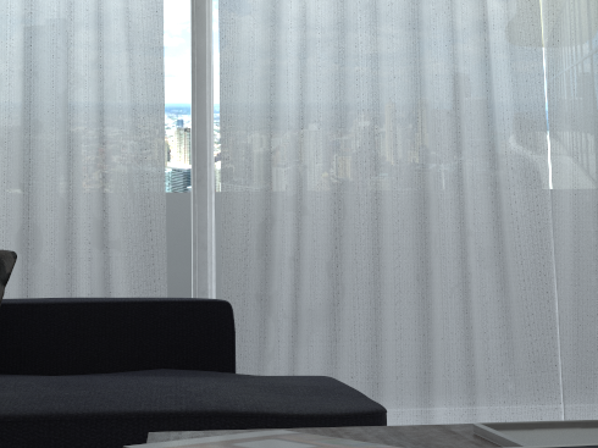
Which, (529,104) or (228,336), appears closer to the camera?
(228,336)

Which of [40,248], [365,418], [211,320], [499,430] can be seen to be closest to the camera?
[499,430]

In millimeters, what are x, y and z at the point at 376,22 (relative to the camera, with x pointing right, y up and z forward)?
(262, 682, 3618)

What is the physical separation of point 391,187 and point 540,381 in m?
0.80

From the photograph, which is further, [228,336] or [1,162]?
[1,162]

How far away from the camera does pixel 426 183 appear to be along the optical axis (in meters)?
3.58

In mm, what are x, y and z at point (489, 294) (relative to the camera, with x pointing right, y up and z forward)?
(632, -232, 3620)

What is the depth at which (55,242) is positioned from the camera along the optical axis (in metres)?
3.54

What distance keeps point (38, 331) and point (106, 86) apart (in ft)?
3.29

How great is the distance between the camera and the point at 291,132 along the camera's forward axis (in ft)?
11.8

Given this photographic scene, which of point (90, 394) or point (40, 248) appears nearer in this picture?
point (90, 394)

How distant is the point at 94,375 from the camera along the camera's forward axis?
2653 mm

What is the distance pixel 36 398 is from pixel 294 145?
1643 millimetres

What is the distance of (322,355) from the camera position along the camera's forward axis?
3536mm

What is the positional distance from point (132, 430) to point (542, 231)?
78.5 inches

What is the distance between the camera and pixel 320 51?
3641mm

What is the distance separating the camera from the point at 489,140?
11.8 ft

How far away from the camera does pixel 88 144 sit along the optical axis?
357 centimetres

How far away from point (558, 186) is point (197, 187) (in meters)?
1.22

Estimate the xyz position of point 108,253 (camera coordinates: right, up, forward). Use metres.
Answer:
(-0.62, -0.09, 3.49)

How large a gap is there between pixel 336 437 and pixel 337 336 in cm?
219

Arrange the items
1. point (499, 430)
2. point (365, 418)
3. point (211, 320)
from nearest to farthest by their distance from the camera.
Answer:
point (499, 430)
point (365, 418)
point (211, 320)

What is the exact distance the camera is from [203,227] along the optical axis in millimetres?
3644
